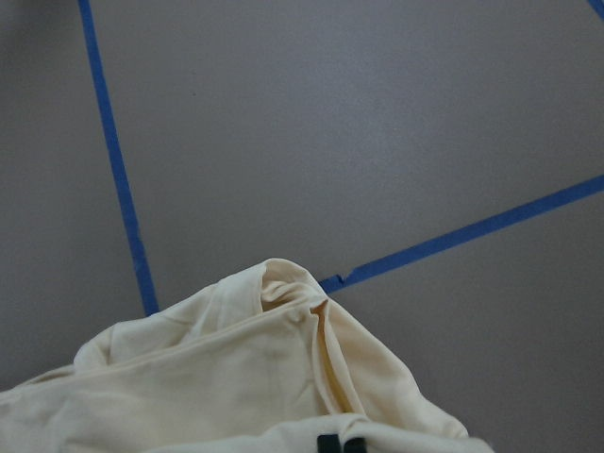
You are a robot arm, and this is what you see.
What is the distance between the camera and the point at <589, 209>? Tell me briefly.
In camera coordinates, the point at <589, 209> has a depth of 289 mm.
Checking: how far is the point at <374, 163> from my camera right now? Tell me briefly.
The depth of the point at <374, 163> is 318 mm.
Quick one: depth of the point at <92, 324>? Tell me briefly.
Measured from the camera, the point at <92, 324> is 302 mm away.
how far apart the point at <203, 169> and the point at <425, 86>
Tell me briefly.
The 3D distance between the point at <203, 169> and the point at <425, 86> comes to 181 mm.
Tell me how far into the scene the point at <222, 60> sits, measured from the camera. Tell me briefly.
Seen from the camera, the point at <222, 60> lies at a depth of 365 mm.
Tell me the distance from the viewpoint to the point at <492, 89>. Tell me briefly.
The camera sees the point at <492, 89> at a depth of 327 mm.
Looking at this photo, what's the depth of the point at <203, 169>? Tell me briefly.
The depth of the point at <203, 169> is 332 mm.
The point at <425, 86> — depth? Tell me briefly.
The range from the camera to the point at <425, 86> is 334 mm.
